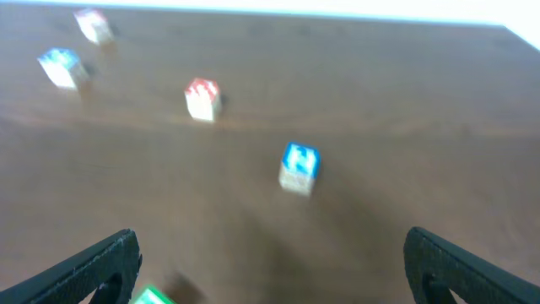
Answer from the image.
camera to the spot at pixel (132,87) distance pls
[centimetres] Approximately 35.8 cm.
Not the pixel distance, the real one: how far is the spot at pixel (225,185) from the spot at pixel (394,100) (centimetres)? Approximately 26.2 cm.
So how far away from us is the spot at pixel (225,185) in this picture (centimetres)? Approximately 26.6 cm.
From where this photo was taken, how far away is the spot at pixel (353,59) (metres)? Approximately 0.443 m.
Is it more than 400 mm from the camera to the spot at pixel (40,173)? No.
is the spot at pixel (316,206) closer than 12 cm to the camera No.
